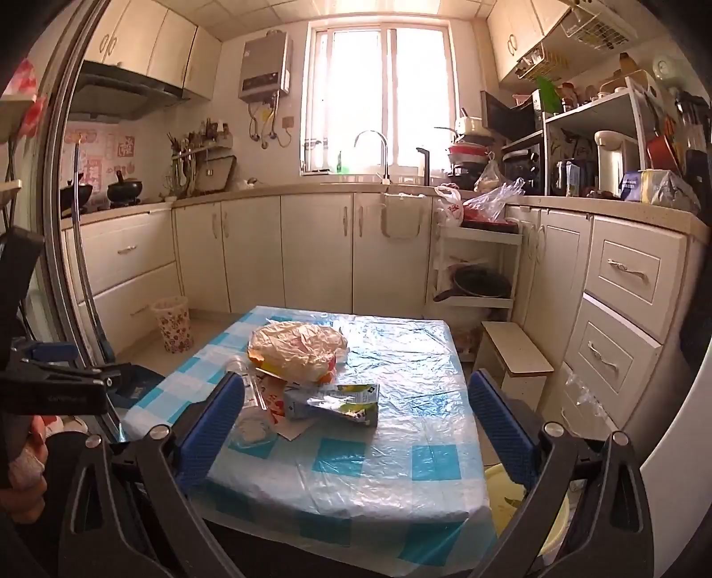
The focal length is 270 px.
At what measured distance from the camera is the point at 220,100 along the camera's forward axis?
5.030 feet

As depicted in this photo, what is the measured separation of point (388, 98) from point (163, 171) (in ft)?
5.92

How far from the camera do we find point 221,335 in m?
0.55

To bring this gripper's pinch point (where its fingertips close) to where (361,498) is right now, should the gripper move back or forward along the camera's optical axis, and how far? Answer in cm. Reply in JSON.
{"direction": "forward", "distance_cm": 9.3}

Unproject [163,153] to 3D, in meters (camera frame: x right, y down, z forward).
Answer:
(-1.523, -1.142, 1.538)

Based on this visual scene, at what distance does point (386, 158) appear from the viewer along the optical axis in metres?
1.58

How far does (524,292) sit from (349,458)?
1.01 metres

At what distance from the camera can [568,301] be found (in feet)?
2.17

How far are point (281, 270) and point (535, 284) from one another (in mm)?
1200

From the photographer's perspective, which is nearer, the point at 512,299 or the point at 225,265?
the point at 512,299

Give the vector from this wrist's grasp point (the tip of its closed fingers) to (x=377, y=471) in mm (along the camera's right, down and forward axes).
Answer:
(22, 156, 129)

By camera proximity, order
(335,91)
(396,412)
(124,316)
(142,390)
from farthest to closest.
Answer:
1. (335,91)
2. (124,316)
3. (142,390)
4. (396,412)

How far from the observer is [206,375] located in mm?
412

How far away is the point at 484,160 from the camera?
1241 millimetres

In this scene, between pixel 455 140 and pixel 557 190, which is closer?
pixel 557 190

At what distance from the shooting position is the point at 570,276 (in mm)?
648

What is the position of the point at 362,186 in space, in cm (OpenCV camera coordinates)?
(2.8, -52.0, 120.5)

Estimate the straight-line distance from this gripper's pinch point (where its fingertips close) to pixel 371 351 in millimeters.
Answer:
398

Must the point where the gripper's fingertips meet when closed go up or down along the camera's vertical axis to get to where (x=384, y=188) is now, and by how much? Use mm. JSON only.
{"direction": "up", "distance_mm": 544}

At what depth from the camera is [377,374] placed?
0.45m

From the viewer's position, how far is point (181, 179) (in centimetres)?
161.2

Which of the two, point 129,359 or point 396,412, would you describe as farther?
point 129,359

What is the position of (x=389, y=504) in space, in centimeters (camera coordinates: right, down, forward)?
(3.2, 20.4, 21.2)

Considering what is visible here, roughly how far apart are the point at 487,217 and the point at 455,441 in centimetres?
96.6

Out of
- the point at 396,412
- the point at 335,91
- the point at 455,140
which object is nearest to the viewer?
the point at 396,412

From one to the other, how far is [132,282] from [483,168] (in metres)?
2.00

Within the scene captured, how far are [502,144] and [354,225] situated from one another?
3.789 feet
